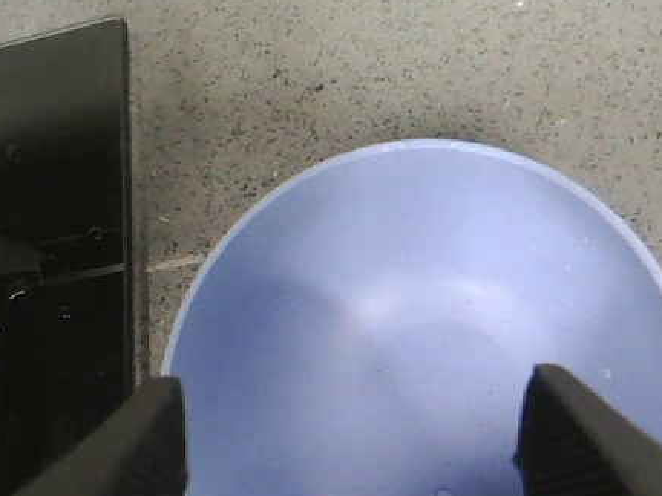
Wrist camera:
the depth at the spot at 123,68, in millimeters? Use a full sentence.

The estimated depth of the spot at 123,68 from the camera is 358 mm.

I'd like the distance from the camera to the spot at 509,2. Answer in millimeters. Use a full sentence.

In this image, the depth of the spot at 509,2 is roughly 319 mm.

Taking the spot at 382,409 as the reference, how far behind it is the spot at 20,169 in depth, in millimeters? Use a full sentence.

The range offset of the spot at 20,169 beyond the spot at 382,409 is 78 mm.

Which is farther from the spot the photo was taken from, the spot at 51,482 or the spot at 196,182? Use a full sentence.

From the camera's viewpoint, the farther of the spot at 51,482 and the spot at 196,182 is the spot at 196,182.

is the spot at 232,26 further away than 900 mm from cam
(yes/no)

No

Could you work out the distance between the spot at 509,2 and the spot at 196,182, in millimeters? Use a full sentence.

The real-world distance between the spot at 509,2 and the spot at 196,182 is approximately 158 mm.

